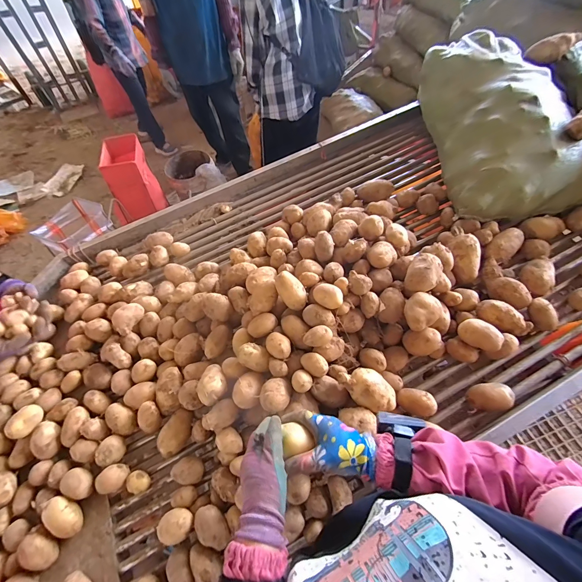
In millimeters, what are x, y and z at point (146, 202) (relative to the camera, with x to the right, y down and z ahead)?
(-834, -509, 1798)

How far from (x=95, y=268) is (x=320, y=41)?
127.2 cm

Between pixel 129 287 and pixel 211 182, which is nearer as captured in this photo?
pixel 129 287

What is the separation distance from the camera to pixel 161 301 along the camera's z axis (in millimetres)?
850

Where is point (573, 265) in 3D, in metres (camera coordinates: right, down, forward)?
(0.754, -0.069, 0.832)

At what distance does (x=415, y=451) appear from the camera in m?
0.419

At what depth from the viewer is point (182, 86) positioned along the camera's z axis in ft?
7.117

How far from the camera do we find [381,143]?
122.4 cm

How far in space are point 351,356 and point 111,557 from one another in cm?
59.8

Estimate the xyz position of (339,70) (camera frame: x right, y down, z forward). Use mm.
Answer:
(217, -983, 1388)

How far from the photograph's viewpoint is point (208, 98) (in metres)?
2.257

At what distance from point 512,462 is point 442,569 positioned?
0.201 m

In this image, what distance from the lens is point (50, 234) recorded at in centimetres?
147.5

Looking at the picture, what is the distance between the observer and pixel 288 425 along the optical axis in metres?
0.480

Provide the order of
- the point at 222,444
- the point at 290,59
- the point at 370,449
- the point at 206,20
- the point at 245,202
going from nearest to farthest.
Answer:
the point at 370,449 < the point at 222,444 < the point at 245,202 < the point at 290,59 < the point at 206,20

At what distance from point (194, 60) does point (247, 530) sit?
243.7 cm

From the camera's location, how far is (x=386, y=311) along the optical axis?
69.6cm

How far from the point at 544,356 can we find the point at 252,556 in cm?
73.8

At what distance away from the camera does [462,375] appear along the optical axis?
5.141 ft

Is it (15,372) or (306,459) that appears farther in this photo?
(15,372)

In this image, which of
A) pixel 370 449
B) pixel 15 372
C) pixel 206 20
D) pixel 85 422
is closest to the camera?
pixel 370 449

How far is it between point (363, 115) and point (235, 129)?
0.993 metres

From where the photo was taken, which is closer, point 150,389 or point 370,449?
point 370,449
